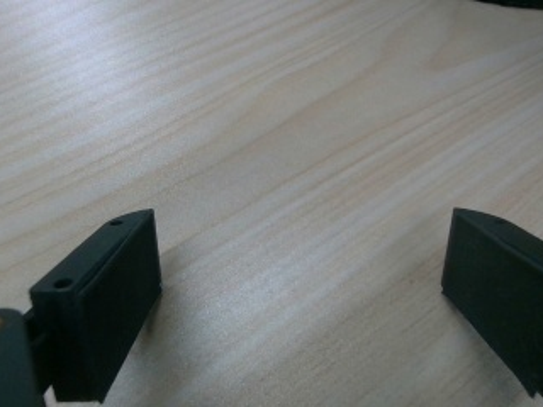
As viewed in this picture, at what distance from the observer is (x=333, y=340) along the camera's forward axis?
0.099m

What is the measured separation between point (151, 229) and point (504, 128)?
12.8cm

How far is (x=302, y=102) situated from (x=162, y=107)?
2.10 inches

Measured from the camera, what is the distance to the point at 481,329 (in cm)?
8.0

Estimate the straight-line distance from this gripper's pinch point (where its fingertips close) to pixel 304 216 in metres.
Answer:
0.005

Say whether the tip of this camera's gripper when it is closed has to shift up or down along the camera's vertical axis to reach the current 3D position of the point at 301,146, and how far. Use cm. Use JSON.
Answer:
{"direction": "up", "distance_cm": 2.8}

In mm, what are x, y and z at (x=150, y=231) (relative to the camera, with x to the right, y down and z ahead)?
(-28, 6, 85)

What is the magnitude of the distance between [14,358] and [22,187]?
9.1cm

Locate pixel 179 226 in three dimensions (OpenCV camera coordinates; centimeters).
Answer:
(-2.9, 0.7, 11.5)

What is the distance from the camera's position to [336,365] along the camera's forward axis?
96 millimetres

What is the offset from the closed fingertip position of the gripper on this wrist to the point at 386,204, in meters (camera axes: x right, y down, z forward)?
(0.027, -0.007, 0.005)

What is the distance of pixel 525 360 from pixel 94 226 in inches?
4.55

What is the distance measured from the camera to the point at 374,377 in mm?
94

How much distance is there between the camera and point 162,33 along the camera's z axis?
16.0cm

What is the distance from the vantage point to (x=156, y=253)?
8.9cm

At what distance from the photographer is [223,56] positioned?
6.02 inches

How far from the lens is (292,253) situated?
0.111m

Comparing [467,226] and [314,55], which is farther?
[314,55]

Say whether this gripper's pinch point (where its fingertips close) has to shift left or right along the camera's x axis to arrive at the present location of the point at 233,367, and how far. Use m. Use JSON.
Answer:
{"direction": "left", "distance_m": 0.020}

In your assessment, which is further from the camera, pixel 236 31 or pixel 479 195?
pixel 236 31

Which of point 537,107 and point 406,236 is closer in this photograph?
point 406,236

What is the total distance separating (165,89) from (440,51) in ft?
0.377

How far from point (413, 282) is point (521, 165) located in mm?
62

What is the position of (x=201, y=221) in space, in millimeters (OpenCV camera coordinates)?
(-22, 6, 116)

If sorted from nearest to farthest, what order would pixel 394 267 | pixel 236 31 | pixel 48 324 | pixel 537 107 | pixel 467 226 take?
pixel 48 324
pixel 467 226
pixel 394 267
pixel 537 107
pixel 236 31

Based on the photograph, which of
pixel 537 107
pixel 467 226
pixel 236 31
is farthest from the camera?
pixel 236 31

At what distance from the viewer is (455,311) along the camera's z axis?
0.336 ft
